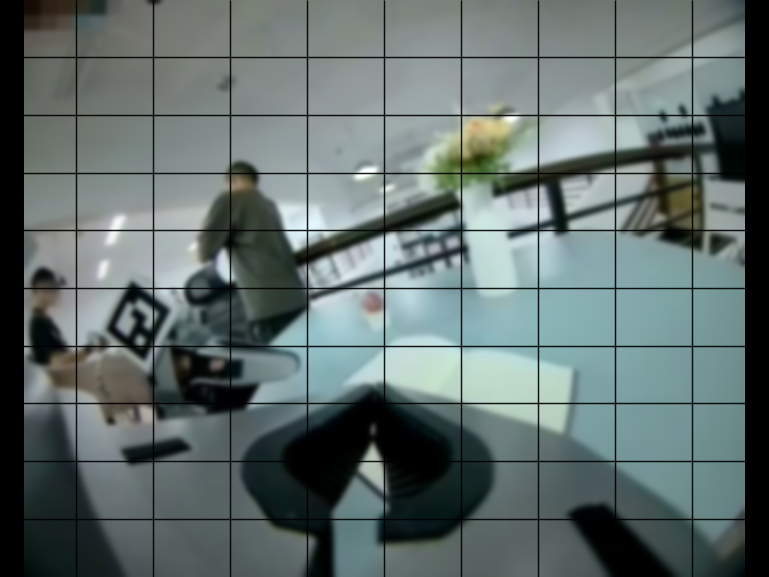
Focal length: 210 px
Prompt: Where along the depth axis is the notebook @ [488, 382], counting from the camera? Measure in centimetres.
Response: 22.1

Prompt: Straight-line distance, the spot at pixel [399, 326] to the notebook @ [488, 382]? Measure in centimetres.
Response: 25.2

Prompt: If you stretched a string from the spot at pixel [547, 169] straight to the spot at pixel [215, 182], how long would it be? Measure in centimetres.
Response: 348.1

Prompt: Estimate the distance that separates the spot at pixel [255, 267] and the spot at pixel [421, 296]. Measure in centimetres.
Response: 63.6

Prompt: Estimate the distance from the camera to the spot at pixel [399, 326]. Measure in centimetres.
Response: 45.5

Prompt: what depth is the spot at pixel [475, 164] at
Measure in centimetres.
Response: 32.4

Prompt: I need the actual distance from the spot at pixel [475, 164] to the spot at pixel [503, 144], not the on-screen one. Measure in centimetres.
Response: 6.4

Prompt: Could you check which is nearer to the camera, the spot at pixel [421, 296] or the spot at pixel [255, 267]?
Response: spot at pixel [421, 296]

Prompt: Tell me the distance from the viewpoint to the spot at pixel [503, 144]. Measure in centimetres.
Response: 26.8

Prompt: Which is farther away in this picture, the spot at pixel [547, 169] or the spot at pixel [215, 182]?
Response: spot at pixel [215, 182]

